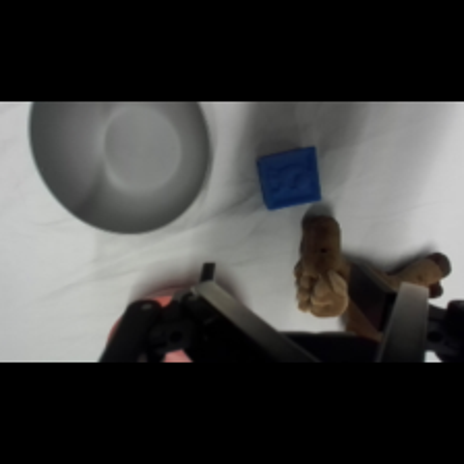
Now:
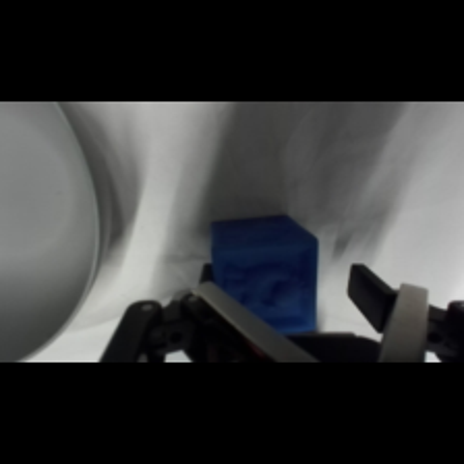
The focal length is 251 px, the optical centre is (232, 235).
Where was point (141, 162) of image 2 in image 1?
[215, 126]
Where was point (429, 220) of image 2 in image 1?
[395, 140]
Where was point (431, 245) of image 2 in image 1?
[400, 157]
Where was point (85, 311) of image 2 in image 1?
[188, 219]
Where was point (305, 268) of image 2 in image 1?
[311, 164]
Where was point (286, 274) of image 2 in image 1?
[301, 169]
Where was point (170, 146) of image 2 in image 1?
[231, 115]
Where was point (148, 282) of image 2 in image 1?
[222, 198]
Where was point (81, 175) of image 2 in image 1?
[185, 137]
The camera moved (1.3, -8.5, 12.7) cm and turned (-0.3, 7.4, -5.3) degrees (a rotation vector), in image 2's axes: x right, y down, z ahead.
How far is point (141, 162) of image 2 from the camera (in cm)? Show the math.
Same point in image 1: (215, 126)
Lens distortion: small
With the camera's turn undone = (215, 126) rotated by (0.3, -7.4, 5.3) degrees = (192, 120)
Parallax in x = 192 - 141 = 51 px
Pixels from centre = 192 - 232 = -40 px
Depth = (focal length · move right - pixels from centre · move ahead) / parallax = (251 · 1.3 - (-40) · 12.7) / 51 = (326.3 - (-508)) / 51 = 834.3 / 51 = 16.4 cm
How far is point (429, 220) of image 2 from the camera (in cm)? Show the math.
Same point in image 1: (395, 140)
Lens distortion: small
With the camera's turn undone = (395, 140) rotated by (0.3, -7.4, 5.3) degrees = (360, 158)
Parallax in x = 360 - 429 = -69 px
Pixels from centre = 360 - 232 = 128 px
Depth = (focal length · move right - pixels from centre · move ahead) / parallax = (251 · 1.3 - 128 · 12.7) / (-69) = (326.3 - 1625.6) / (-69) = -1299.3 / (-69) = 18.8 cm
